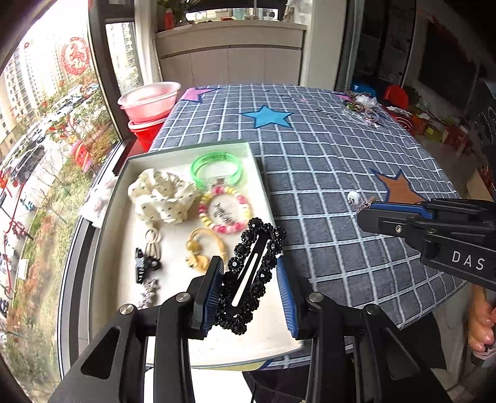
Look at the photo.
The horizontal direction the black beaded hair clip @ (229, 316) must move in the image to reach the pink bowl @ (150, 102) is left.
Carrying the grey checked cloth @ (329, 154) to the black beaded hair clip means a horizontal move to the left in the frame.
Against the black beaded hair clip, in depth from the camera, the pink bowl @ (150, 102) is farther.
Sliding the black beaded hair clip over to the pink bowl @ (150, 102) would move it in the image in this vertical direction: up.
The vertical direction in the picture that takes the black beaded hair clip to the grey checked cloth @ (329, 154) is up.
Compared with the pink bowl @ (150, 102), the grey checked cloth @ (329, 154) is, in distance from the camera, closer.
